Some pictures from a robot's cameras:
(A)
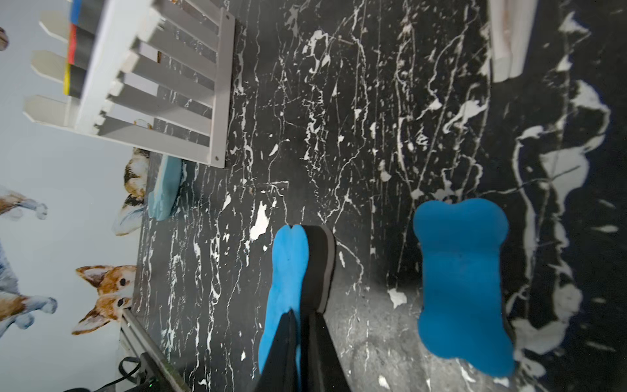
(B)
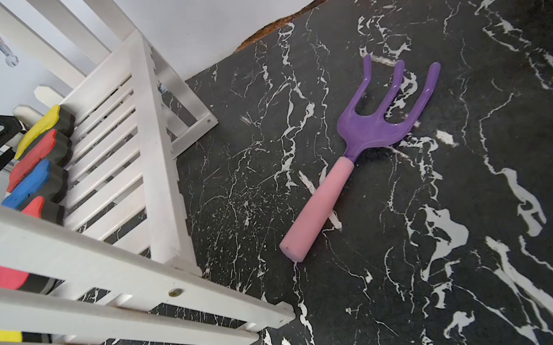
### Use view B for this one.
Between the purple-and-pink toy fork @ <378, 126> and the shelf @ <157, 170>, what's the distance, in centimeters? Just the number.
20.8

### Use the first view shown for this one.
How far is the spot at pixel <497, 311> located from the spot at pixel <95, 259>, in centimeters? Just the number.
73.8

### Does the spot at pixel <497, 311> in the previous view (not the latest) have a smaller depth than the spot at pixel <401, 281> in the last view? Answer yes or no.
Yes.

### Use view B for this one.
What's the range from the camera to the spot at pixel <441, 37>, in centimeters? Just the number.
31.2

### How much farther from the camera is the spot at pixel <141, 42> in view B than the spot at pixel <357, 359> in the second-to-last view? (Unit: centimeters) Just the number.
14.7

